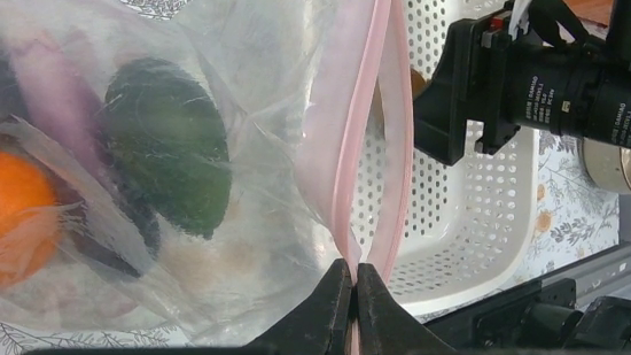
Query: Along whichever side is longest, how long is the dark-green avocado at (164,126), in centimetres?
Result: 11.6 centimetres
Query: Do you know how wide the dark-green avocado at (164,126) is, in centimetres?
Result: 7.6 centimetres
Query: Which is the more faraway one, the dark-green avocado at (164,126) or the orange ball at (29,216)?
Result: The dark-green avocado
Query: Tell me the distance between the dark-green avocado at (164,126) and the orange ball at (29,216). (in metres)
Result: 0.100 metres
